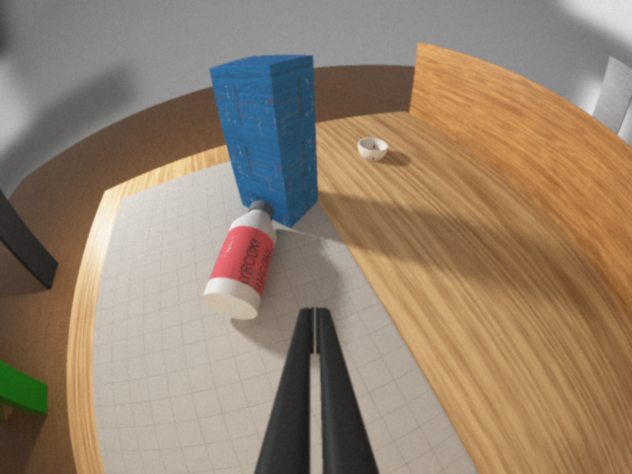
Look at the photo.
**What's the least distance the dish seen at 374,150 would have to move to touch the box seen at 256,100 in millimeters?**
135

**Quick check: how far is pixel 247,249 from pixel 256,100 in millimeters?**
136

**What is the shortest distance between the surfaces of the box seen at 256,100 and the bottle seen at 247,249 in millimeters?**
4

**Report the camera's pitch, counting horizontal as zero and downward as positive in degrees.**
48

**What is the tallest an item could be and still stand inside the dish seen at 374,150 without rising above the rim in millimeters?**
20

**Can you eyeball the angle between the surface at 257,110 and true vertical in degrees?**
0

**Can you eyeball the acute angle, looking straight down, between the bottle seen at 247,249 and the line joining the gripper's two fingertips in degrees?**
83

